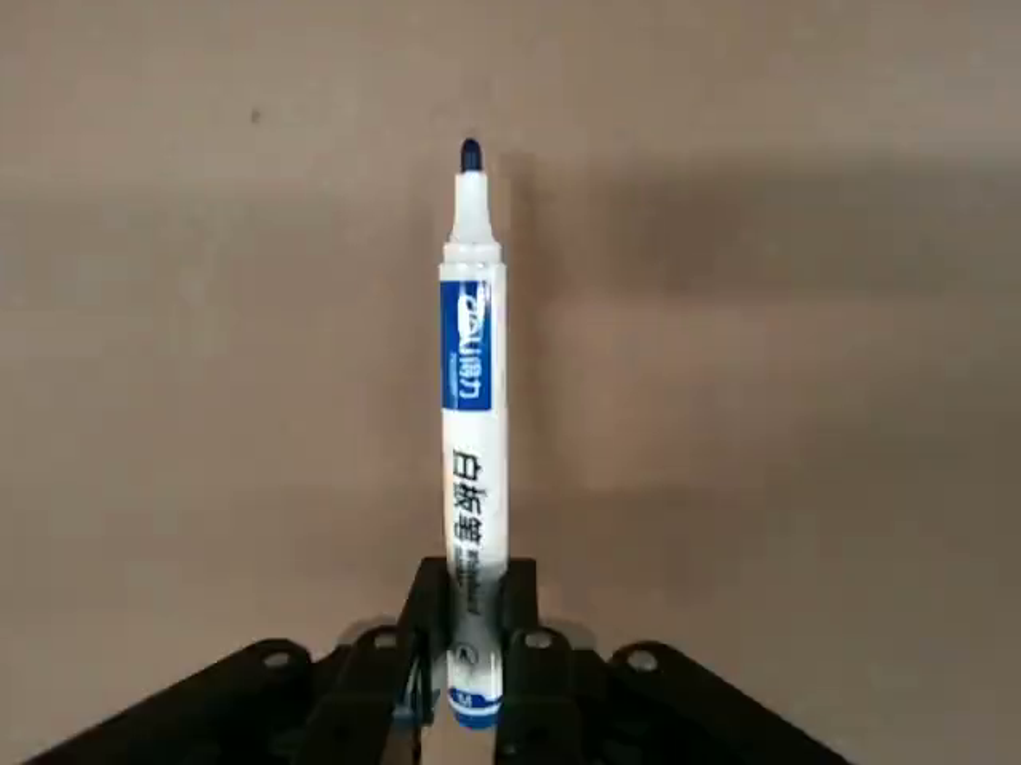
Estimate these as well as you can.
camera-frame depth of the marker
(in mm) 133
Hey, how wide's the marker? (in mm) 15
